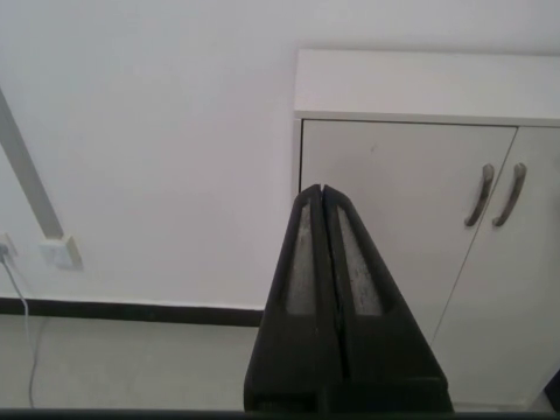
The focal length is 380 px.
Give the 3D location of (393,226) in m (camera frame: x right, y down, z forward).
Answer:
(0.138, 0.020, 0.463)

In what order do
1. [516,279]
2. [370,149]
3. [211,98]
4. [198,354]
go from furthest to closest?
[198,354] → [211,98] → [516,279] → [370,149]

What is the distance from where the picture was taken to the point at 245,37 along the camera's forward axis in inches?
22.92

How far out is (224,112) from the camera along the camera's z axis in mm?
651

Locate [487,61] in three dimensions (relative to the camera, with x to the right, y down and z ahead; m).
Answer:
(0.303, -0.218, 0.554)

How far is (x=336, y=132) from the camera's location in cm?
38.8

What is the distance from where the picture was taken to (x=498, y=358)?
0.616 m

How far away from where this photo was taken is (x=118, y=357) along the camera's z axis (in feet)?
3.011

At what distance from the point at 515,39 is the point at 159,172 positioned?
24.79 inches

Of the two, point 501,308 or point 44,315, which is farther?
point 44,315

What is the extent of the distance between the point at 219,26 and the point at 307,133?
293 millimetres

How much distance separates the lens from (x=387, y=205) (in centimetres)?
44.3

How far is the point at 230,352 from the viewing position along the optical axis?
91.7 cm

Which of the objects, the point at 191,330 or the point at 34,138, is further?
the point at 191,330

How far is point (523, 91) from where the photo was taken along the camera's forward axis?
0.442 m

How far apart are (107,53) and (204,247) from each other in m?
0.412

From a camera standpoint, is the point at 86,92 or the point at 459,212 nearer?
the point at 459,212

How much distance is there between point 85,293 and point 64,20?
0.621 metres

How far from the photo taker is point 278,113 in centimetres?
64.7

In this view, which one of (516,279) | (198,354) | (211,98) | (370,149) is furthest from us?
(198,354)

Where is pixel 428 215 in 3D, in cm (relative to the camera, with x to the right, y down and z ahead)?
(17.6, 0.6, 45.2)

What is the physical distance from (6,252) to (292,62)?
75.7cm

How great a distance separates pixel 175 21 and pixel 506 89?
1.513ft
